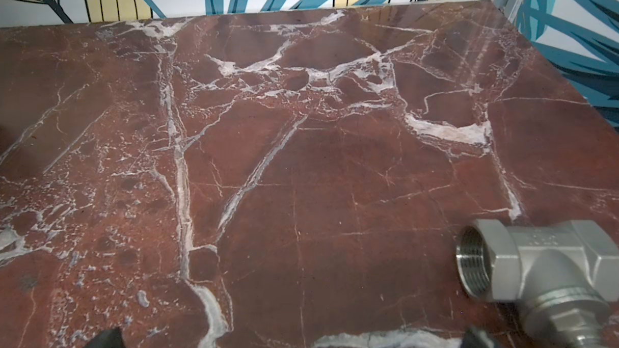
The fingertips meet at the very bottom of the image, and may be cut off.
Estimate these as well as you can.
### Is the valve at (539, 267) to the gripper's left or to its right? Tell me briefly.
Right, I think.

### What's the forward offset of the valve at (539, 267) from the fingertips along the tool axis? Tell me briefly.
Roughly 0.060 m ahead of the tips.

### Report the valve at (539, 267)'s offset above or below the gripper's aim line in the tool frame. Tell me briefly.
You'd move 0.031 m down.

